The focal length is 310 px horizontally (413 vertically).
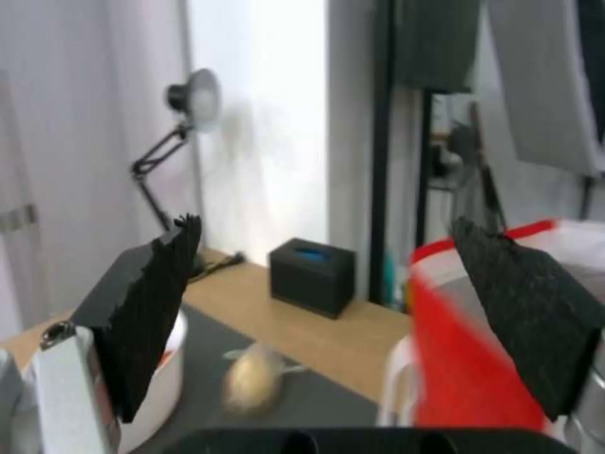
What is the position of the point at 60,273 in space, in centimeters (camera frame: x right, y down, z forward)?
(-84.9, 12.0, 106.0)

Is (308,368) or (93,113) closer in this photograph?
(308,368)

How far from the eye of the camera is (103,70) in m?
1.133

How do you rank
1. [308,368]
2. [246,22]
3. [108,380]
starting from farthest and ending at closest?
1. [246,22]
2. [308,368]
3. [108,380]

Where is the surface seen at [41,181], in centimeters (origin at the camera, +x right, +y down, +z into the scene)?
(-86.0, -11.3, 99.6)

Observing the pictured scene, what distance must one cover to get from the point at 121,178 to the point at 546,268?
1.408 metres

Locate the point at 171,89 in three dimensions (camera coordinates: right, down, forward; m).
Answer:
(-0.358, -0.277, 0.823)

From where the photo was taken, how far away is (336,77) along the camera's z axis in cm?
79.0

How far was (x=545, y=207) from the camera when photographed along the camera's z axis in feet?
7.553

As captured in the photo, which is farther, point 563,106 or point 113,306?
point 563,106

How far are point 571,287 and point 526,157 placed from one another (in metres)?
1.892

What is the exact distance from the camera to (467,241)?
0.116 metres

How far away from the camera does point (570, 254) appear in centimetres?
26.9

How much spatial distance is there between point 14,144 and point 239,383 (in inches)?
37.68

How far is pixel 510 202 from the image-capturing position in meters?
2.423

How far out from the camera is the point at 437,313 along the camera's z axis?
20.7 cm

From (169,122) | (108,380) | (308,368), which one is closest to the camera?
(108,380)

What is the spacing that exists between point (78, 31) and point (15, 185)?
438 millimetres

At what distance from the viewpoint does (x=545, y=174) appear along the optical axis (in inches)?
88.85

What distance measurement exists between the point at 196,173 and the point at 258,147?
302 mm

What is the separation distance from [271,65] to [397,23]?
1.092 ft

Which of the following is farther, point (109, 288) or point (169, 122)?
point (169, 122)

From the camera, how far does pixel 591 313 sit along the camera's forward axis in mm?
74
